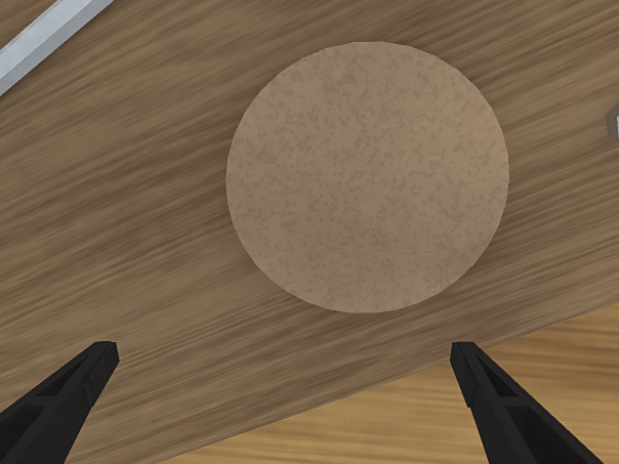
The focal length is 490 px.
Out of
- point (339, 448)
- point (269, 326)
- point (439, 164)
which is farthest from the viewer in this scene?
point (339, 448)

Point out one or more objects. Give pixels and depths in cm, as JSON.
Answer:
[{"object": "pencil", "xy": [45, 36], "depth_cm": 14.3}, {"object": "coaster", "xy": [367, 177], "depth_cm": 15.9}]

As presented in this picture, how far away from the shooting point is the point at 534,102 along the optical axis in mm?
152

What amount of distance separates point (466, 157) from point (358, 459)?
0.135 m

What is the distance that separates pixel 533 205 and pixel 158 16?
13.3cm

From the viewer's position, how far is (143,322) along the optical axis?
18.9cm

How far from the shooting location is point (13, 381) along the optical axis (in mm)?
202

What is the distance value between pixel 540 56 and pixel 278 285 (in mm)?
113

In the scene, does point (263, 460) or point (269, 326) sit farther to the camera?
point (263, 460)

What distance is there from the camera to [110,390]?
0.202 meters

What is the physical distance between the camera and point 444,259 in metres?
0.169

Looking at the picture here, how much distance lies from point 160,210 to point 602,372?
17.5 cm

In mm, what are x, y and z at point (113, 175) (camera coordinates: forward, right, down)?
(167, -66, -19)

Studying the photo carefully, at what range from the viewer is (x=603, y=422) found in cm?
19.7

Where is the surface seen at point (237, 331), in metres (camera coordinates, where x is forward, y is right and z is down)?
(0.188, -0.027, 0.038)

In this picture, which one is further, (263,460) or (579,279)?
(263,460)

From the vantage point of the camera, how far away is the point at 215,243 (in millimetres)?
175

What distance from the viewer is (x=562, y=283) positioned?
175 mm
